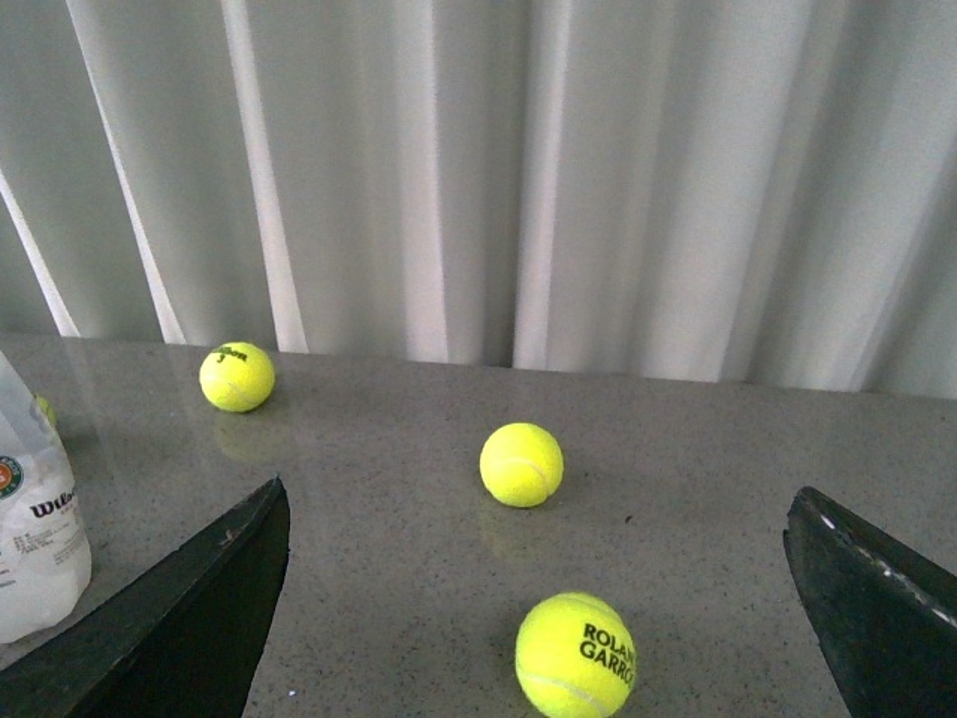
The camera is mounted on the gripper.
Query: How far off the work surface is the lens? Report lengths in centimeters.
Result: 33.8 centimetres.
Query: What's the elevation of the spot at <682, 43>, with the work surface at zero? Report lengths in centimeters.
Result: 33.2 centimetres.
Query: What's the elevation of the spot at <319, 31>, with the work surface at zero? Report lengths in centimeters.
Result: 33.3 centimetres.
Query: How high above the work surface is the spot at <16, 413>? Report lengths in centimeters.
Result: 15.1 centimetres.
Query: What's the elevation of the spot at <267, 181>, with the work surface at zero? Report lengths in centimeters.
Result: 20.3 centimetres.
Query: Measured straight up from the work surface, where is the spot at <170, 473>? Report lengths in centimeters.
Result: 0.0 centimetres.
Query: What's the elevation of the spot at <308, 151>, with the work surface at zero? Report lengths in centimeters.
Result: 23.0 centimetres.
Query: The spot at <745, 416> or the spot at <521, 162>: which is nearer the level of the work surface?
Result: The spot at <745, 416>.
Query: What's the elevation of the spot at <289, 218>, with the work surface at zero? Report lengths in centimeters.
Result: 16.5 centimetres.
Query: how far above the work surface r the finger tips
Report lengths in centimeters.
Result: 26.9 centimetres.
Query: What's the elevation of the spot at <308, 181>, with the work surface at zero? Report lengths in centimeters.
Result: 20.1 centimetres.
